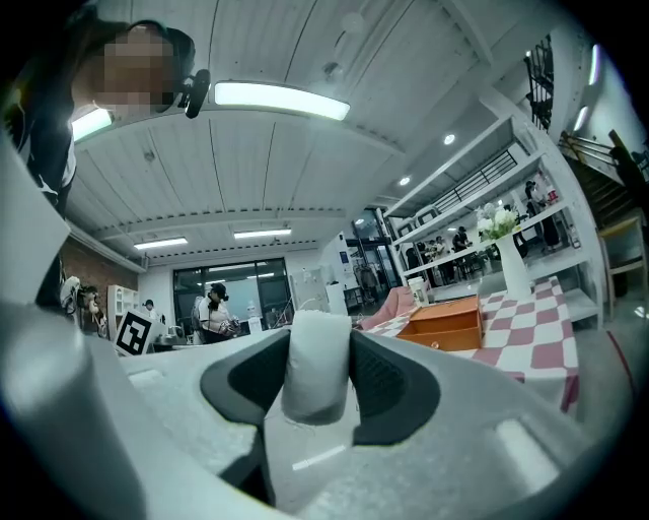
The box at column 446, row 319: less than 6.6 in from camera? no
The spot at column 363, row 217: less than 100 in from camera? no
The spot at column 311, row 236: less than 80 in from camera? no
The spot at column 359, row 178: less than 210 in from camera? yes
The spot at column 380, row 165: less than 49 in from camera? no
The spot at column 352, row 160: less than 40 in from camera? no
